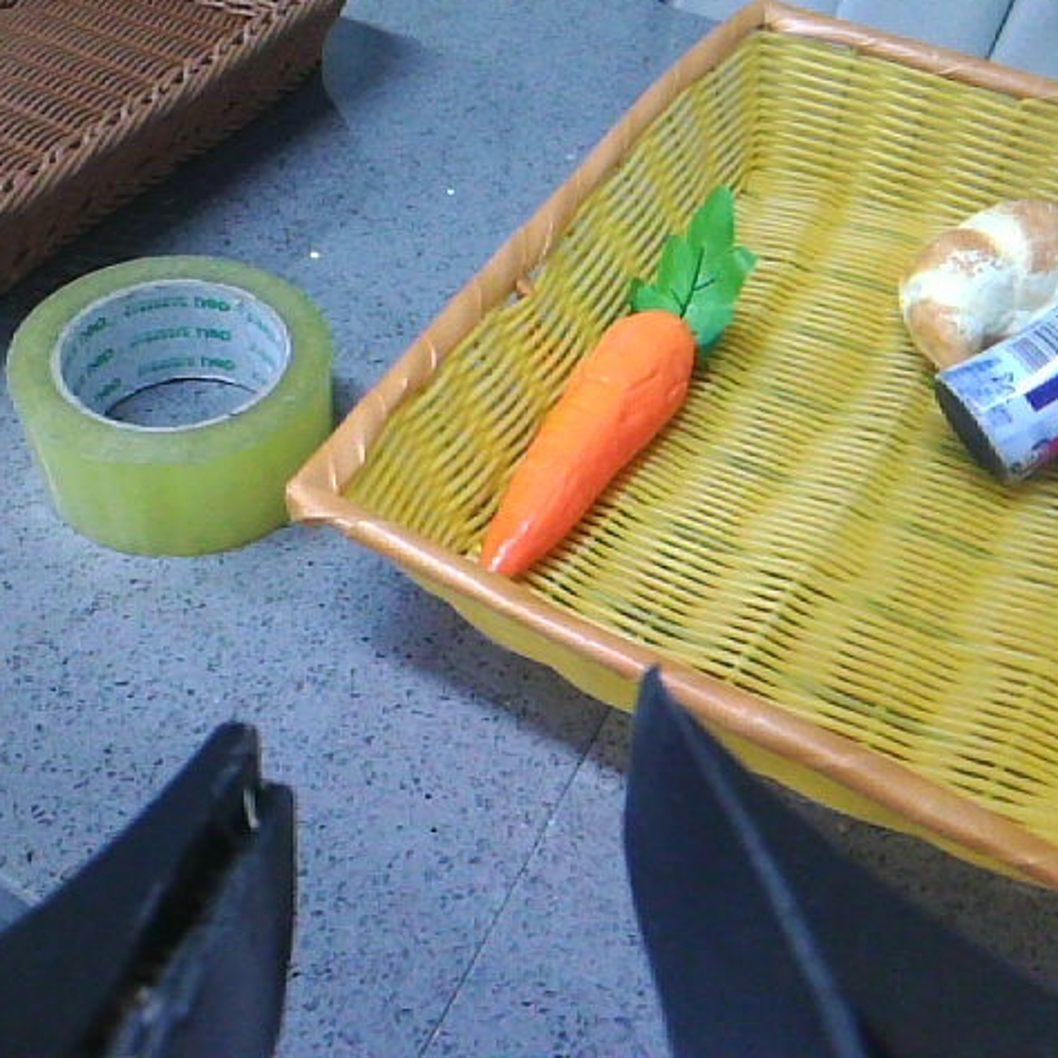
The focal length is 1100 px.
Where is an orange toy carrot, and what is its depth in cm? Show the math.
Location: (625, 392)
Edge pixels: (581, 360), (668, 420)
Size in the image = sqrt((668 - 581)**2 + (420 - 360)**2) = 106 px
Actual size ~ 3.8 cm
Depth = focal length * actual size / size in the image = 1100 * 3.8 / 106 = 39.4 cm
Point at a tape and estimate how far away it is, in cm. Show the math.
Location: (177, 488)
Edge pixels: (17, 409), (330, 400)
Size in the image = sqrt((330 - 17)**2 + (409 - 400)**2) = 313 px
Actual size ~ 10.3 cm
Depth = focal length * actual size / size in the image = 1100 * 10.3 / 313 = 36.2 cm
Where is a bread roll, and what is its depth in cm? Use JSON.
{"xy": [1016, 258], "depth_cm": 43.3}
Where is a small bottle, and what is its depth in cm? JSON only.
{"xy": [1023, 399], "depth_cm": 38.5}
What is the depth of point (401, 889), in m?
0.311
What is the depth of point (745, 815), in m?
0.088
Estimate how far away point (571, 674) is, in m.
0.312
